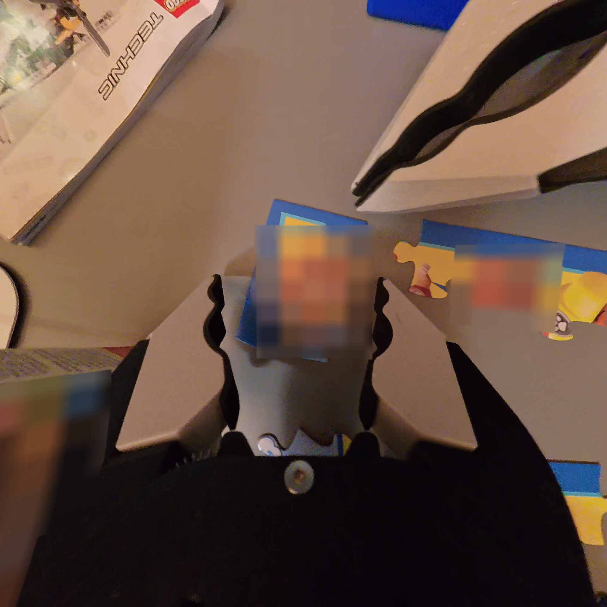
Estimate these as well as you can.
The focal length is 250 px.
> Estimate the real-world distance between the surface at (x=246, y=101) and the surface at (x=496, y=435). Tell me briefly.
~20.5 centimeters
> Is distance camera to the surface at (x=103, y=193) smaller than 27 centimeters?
Yes
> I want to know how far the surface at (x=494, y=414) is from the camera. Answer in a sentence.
The surface at (x=494, y=414) sits about 6.6 centimeters away.
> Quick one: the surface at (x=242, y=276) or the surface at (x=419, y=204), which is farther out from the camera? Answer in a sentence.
The surface at (x=242, y=276) is deeper.
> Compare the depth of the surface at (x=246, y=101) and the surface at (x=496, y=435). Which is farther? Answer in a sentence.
I think the surface at (x=246, y=101).
